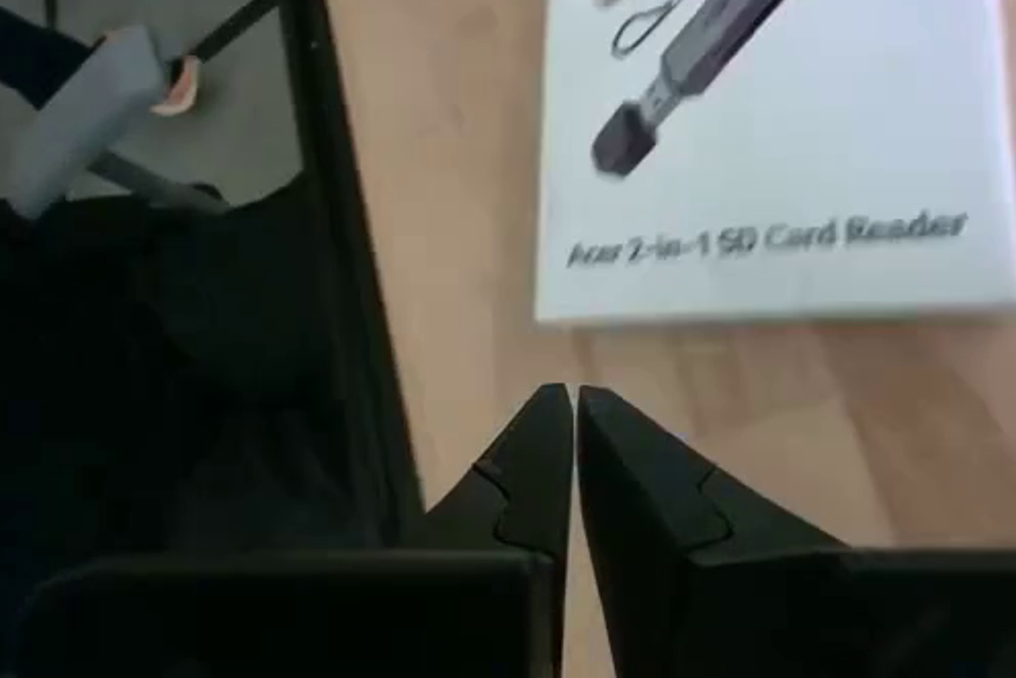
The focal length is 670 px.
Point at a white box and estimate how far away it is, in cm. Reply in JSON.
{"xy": [855, 117], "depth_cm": 12.0}
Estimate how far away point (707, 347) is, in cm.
13.7
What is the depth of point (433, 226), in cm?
17.7
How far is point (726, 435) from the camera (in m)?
0.132
